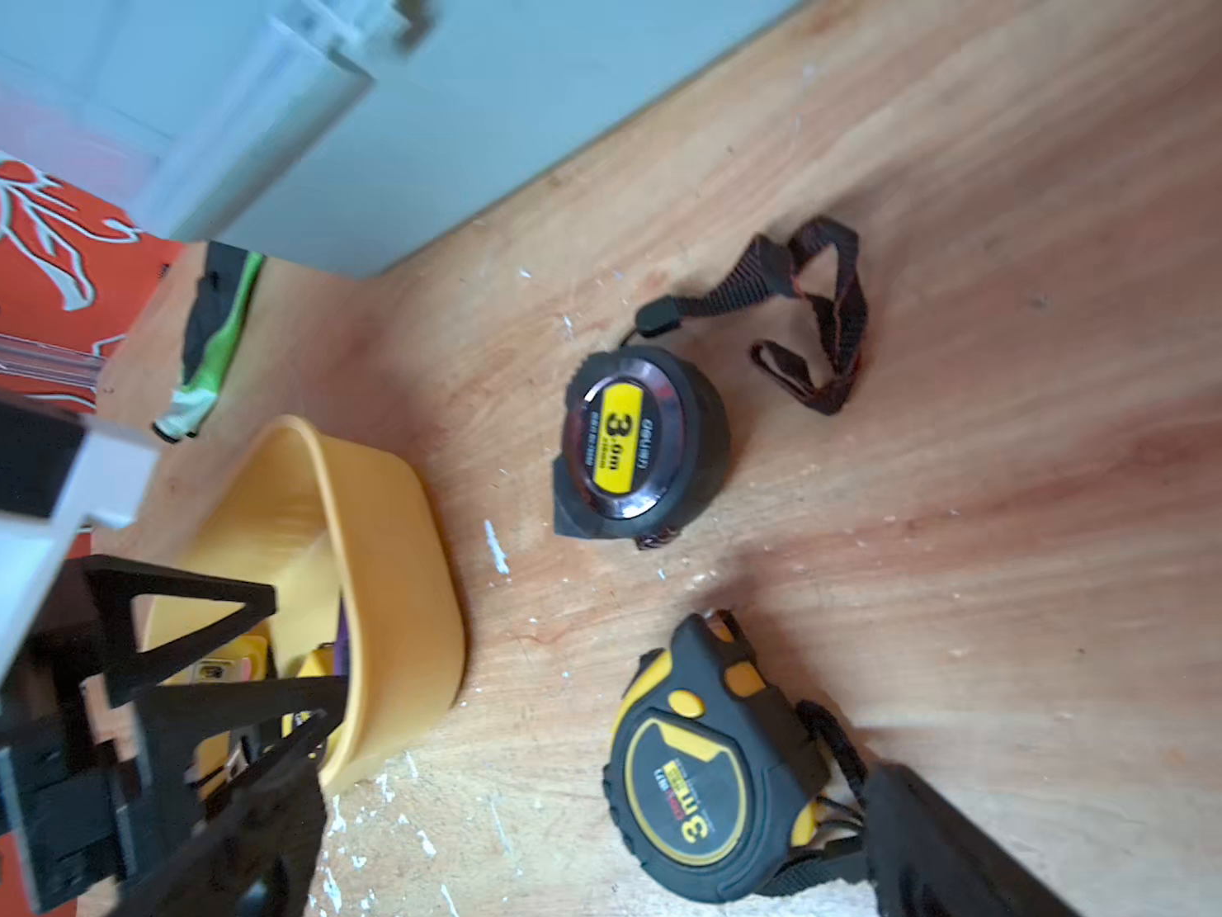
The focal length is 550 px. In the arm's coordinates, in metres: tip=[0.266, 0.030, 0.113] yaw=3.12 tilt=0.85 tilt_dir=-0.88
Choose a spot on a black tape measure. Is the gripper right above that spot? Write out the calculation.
Black tape measure: at (643, 462)
Where the gripper would land: (762, 713)
Error right in the picture ≈ -0.034 m
Error up in the picture ≈ 0.068 m
Picture right, in the arm's axes = (cos(yaw), sin(yaw)) = (cos(3.12), sin(3.12)) = (-1.000, 0.022)
Picture up, in the arm's axes = (-sin(yaw), cos(yaw)) = (-0.022, -1.000)
Move = error right · picture right + error up · picture up = -0.034 · (-1.000, 0.022) + 0.068 · (-0.022, -1.000) = (0.033, -0.069) m
New position = tip + move = (0.266, 0.030) + (0.033, -0.069) = (0.299, -0.039) m
Distance to move = √(0.033² + (-0.069)²) = 0.076 m
Lined up (within 0.02 m)? 0.076 ≥ 0.02, so no
